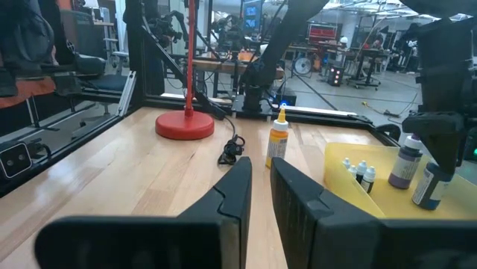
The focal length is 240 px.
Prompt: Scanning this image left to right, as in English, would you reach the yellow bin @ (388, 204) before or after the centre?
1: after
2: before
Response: 1

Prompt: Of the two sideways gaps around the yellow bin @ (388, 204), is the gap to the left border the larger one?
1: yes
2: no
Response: 1

